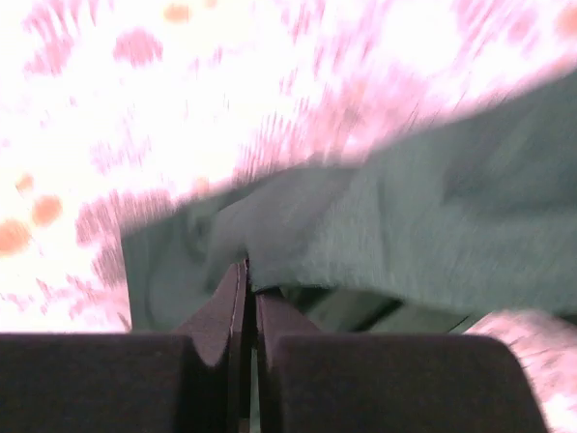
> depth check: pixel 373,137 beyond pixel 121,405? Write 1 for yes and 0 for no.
1
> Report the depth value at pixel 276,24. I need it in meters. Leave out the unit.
0.440
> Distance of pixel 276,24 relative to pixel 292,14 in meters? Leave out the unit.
0.021
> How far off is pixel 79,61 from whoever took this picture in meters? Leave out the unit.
0.412
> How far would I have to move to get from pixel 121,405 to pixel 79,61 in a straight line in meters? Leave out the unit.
0.467
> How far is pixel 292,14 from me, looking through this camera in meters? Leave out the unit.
0.446
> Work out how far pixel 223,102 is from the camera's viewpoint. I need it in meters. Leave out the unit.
0.405
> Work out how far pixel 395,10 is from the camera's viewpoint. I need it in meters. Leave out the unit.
0.455
